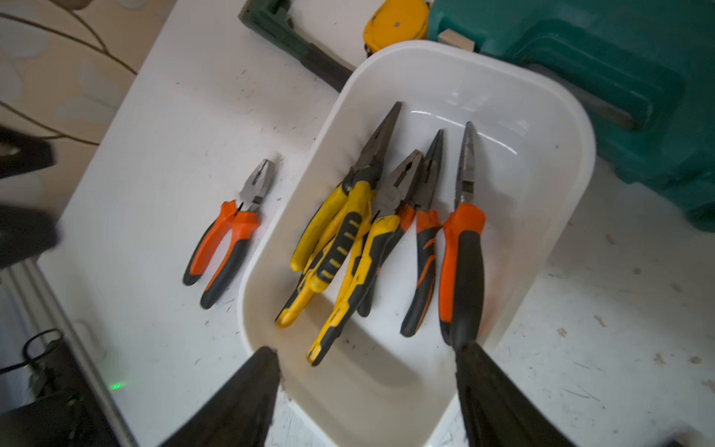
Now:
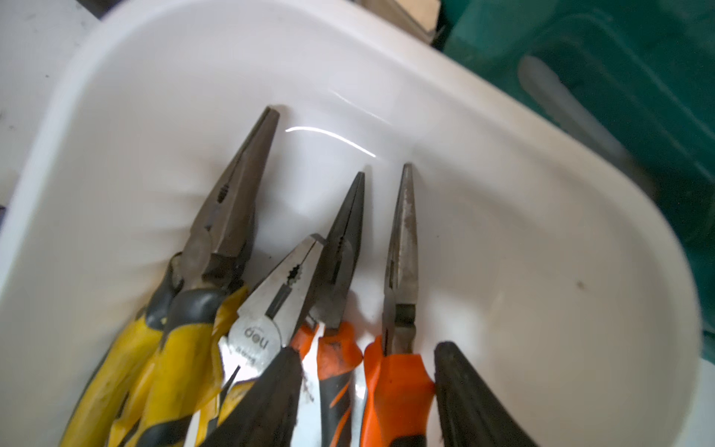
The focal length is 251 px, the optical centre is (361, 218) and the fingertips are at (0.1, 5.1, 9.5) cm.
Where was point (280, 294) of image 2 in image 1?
[401, 176]
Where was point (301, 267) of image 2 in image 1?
[412, 163]
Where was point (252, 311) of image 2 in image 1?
[387, 183]
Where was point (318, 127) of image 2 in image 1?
[420, 111]
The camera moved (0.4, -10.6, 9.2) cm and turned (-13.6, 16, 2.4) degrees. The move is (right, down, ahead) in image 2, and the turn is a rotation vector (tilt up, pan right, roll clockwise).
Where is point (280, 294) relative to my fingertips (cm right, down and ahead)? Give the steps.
Match in image 1: (401, 176)
Lens distortion: small
Corrected for the turn = (401, 176) rotated by (13.6, -16, -2.4) degrees = (327, 111)
Shift in y = 111 - 294 = -183 px
Pixels from centre = 111 - 218 = -107 px
Depth = (focal length · move down - pixels from centre · move ahead) / shift = (251 · (-10.6) - (-107) · 9.2) / (-183) = (-2660.6 - (-984.4)) / (-183) = -1676.2 / (-183) = 9.2 cm
Right of the camera ≈ -3.0 cm
Down from the camera ≈ 2.6 cm
From the fingertips = (right, down, depth) - fingertips = (-3.0, 2.6, 9.2) - (0.1, 5.1, 9.5) = (-3.1, -2.5, -0.3) cm
Would closing now pinch that exact spot? no
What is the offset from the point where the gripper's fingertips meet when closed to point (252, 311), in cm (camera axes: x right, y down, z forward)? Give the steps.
Match in image 1: (387, 183)
Lens distortion: small
Corrected for the turn = (387, 183) rotated by (13.6, -16, -2.4) degrees = (312, 118)
Shift in y = 118 - 311 = -193 px
Pixels from centre = 118 - 218 = -100 px
Depth = (focal length · move down - pixels from centre · move ahead) / shift = (251 · (-10.6) - (-100) · 9.2) / (-193) = (-2660.6 - (-920)) / (-193) = -1740.6 / (-193) = 9.0 cm
Right of the camera ≈ -4.0 cm
Down from the camera ≈ 3.1 cm
From the fingertips = (right, down, depth) - fingertips = (-4.0, 3.1, 9.0) - (0.1, 5.1, 9.5) = (-4.1, -2.0, -0.5) cm
Would closing now pinch that exact spot? no
